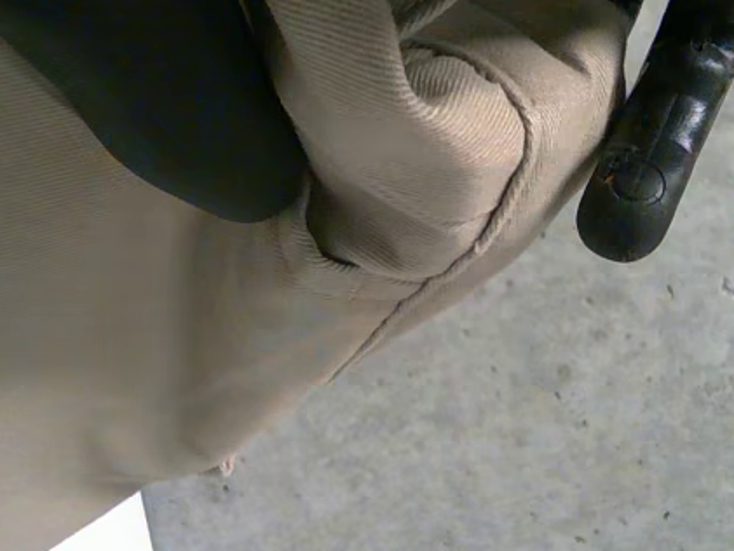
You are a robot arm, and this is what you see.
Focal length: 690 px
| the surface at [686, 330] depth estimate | 59.4 cm |
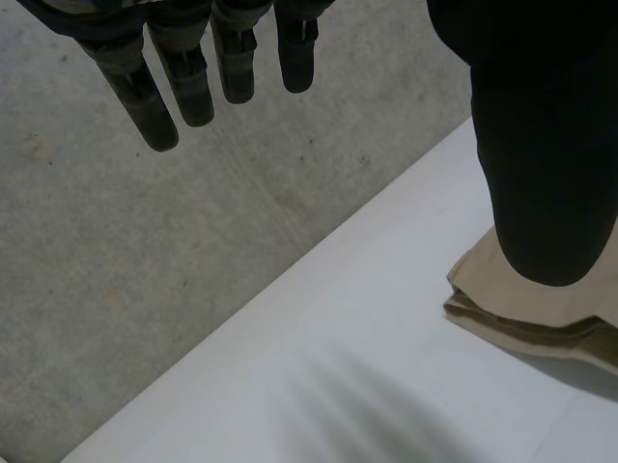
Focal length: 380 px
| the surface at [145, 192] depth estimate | 62.6 cm |
